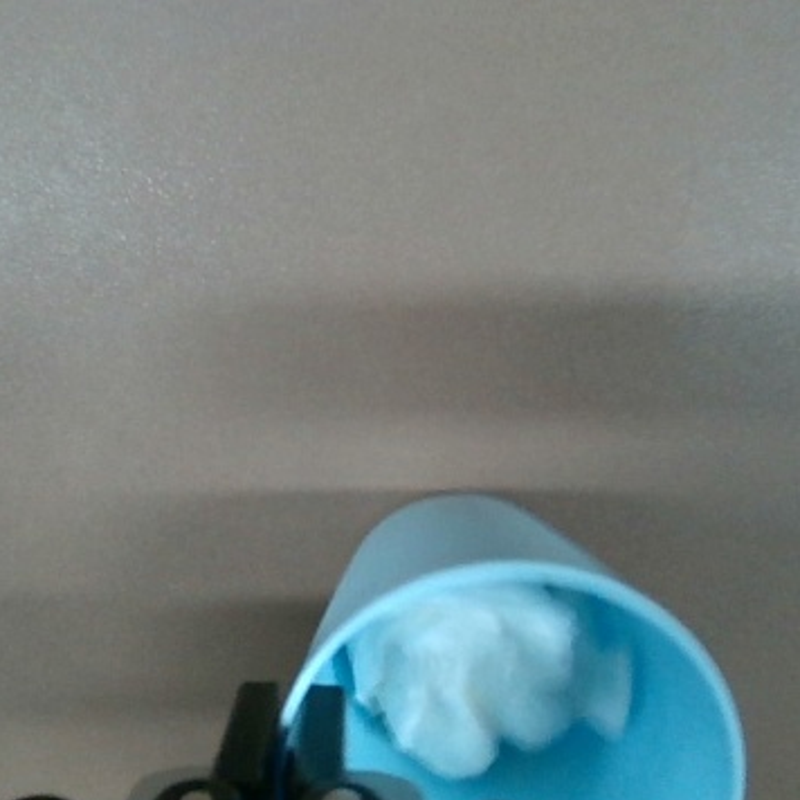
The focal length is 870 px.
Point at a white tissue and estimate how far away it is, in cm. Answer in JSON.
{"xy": [484, 666], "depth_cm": 19.2}
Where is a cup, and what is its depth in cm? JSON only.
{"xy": [648, 798], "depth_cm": 16.4}
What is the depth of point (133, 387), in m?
0.21
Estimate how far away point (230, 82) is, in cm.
19.9
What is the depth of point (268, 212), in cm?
20.5
